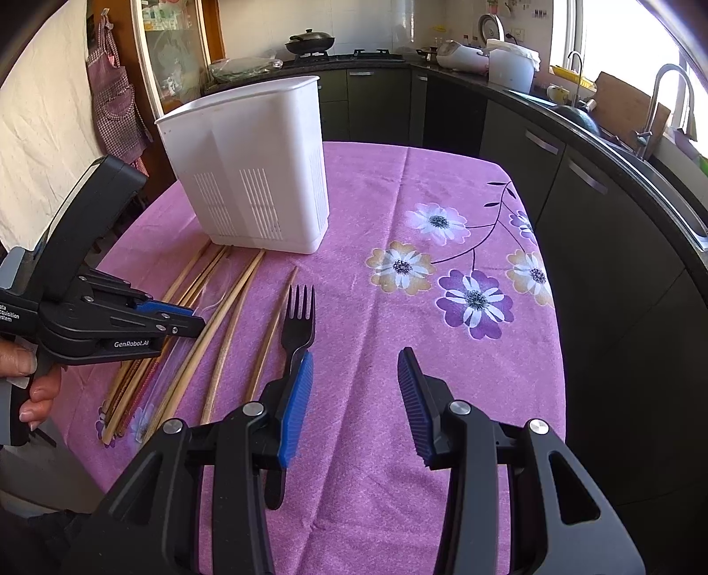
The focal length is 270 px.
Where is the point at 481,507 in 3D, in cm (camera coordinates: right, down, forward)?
(2.8, 4.6, 3.9)

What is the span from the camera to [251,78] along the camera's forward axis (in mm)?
1185

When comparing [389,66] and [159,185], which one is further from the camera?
[389,66]

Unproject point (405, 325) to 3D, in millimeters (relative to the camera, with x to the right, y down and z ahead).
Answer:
(41, 26, 207)

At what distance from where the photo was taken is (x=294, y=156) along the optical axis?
0.576 feet

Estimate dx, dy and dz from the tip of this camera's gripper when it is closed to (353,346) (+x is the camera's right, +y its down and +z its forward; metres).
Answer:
(0.000, 0.004, 0.070)

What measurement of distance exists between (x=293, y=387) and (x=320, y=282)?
0.515 ft

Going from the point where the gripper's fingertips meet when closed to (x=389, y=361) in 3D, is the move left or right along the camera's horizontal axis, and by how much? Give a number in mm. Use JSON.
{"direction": "right", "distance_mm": 26}

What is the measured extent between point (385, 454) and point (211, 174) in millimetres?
252

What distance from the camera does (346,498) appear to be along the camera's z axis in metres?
0.13

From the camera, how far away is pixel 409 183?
0.34m

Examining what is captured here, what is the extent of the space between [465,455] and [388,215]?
0.884 ft

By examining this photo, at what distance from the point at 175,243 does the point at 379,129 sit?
168.7 cm

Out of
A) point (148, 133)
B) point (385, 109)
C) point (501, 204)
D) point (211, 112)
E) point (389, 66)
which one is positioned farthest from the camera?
point (385, 109)

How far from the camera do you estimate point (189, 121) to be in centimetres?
15.4

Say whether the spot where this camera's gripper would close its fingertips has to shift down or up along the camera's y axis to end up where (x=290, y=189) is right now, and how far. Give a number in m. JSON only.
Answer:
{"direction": "up", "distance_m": 0.116}

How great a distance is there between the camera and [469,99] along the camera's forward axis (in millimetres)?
786

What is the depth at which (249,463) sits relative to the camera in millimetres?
52

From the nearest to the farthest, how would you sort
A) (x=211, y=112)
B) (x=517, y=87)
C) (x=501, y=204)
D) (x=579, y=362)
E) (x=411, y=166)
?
1. (x=211, y=112)
2. (x=501, y=204)
3. (x=411, y=166)
4. (x=579, y=362)
5. (x=517, y=87)

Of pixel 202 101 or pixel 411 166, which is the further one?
pixel 411 166

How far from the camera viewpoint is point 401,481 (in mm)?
137

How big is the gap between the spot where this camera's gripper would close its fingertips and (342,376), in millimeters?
61

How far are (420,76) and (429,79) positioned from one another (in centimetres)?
15.2

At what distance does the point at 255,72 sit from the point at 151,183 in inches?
36.52

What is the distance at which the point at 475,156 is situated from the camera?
0.89 metres

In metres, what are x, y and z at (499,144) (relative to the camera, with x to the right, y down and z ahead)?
(0.488, -0.487, 0.710)
